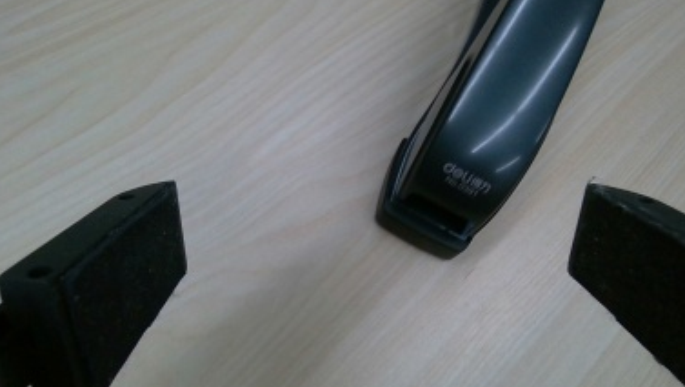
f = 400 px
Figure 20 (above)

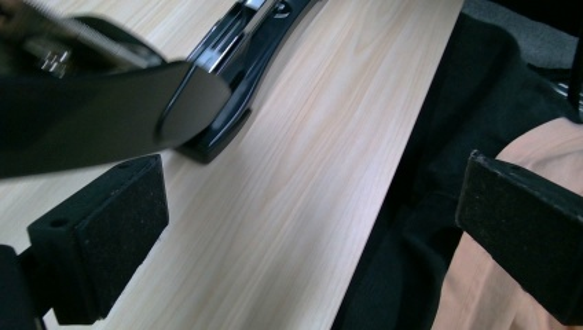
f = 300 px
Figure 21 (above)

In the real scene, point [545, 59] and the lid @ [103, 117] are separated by 158 centimeters, point to point.
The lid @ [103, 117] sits 9 centimeters from the camera.
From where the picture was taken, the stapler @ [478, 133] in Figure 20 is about 16 centimeters away.
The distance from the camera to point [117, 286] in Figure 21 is 7 centimeters.
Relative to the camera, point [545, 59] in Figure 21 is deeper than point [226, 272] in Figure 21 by 101 centimeters.
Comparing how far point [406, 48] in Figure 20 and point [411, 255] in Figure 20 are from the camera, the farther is point [406, 48] in Figure 20.
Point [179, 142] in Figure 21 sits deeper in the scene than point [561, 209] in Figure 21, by 8 centimeters.
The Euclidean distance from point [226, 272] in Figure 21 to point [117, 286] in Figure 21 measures 11 centimeters.
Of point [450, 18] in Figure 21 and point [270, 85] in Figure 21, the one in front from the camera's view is point [270, 85] in Figure 21.
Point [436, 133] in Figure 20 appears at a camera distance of 16 centimeters.
